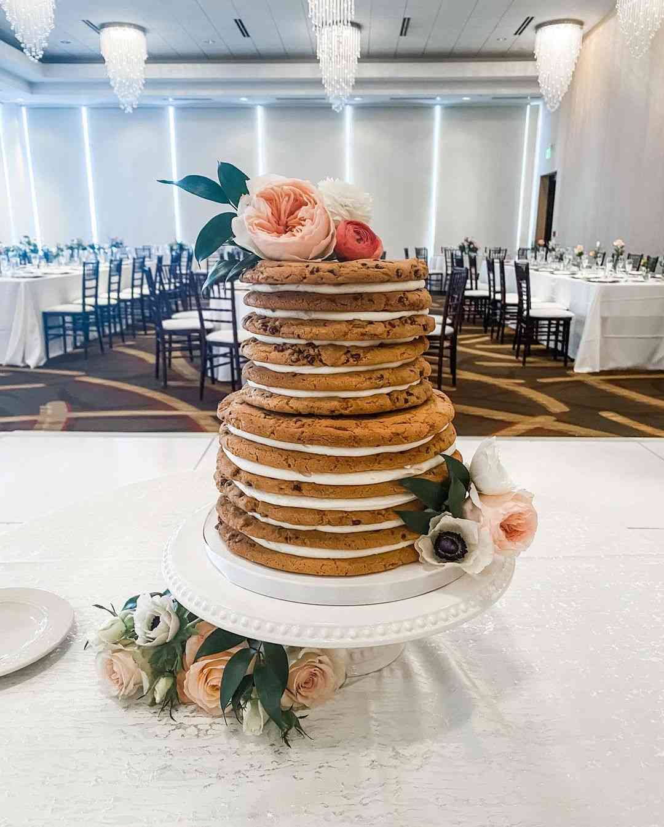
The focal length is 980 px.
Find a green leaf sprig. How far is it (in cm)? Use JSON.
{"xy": [219, 221], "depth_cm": 102.1}
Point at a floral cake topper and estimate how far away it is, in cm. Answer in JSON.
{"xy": [281, 219], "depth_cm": 98.5}
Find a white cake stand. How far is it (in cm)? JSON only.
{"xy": [316, 620], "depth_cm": 92.6}
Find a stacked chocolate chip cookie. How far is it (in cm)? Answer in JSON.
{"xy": [332, 417], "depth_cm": 99.0}
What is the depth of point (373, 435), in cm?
96.8
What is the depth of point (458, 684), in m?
1.020
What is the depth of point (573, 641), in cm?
109.7
